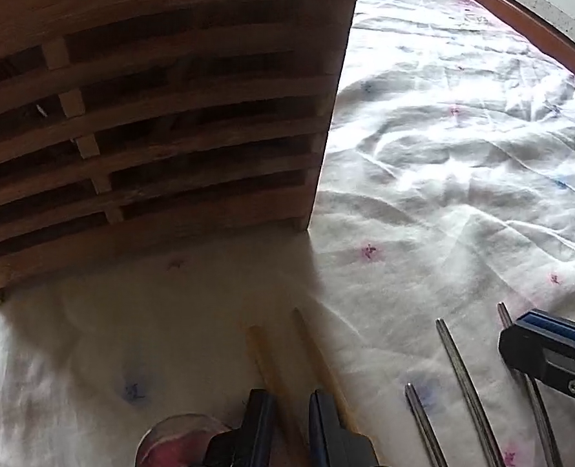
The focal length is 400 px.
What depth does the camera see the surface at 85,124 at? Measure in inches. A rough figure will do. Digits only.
4
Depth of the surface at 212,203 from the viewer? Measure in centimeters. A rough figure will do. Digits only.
14
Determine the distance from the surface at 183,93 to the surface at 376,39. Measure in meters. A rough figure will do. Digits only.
0.24
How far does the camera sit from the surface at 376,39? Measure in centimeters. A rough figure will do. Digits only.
28
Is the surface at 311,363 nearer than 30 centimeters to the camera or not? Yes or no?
Yes.
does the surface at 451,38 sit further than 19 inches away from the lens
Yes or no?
No.
